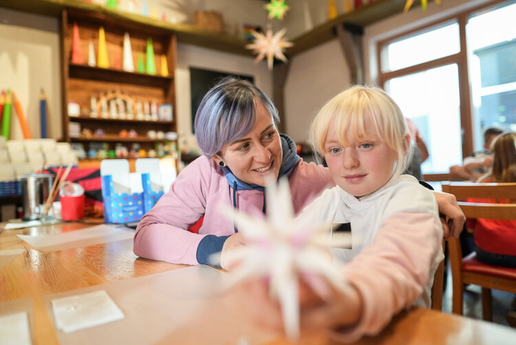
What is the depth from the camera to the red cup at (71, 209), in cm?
173.3
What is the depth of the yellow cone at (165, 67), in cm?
462.9
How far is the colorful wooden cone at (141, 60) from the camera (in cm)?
433.2
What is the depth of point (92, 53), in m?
3.965
